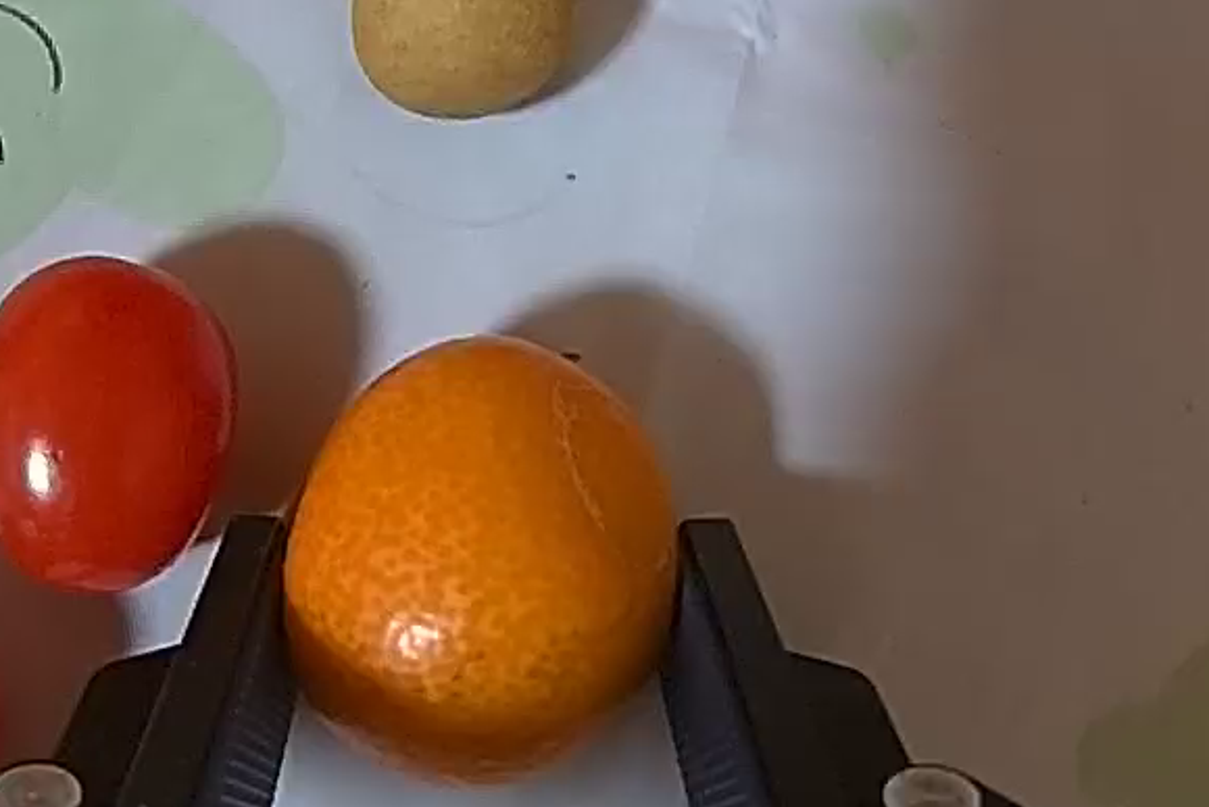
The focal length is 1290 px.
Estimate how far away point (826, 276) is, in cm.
13.6
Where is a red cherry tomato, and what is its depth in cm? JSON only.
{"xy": [105, 380], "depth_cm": 10.8}
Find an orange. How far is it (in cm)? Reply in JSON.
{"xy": [486, 530], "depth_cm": 10.0}
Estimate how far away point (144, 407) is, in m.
0.11
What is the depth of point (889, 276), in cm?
13.6
